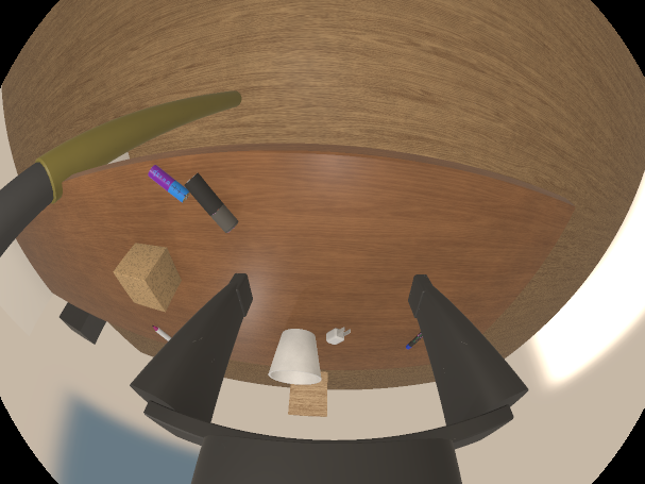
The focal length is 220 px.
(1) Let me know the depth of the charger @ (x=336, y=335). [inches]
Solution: approx. 13.3 in
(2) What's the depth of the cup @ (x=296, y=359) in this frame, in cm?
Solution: approx. 30.6 cm
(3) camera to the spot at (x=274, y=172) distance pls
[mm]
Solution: approx. 189 mm
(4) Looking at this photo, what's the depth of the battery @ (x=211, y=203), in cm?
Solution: approx. 19.1 cm
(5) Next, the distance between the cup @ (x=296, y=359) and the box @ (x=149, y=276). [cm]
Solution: approx. 23.7 cm
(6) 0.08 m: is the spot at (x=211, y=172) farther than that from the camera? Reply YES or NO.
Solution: YES
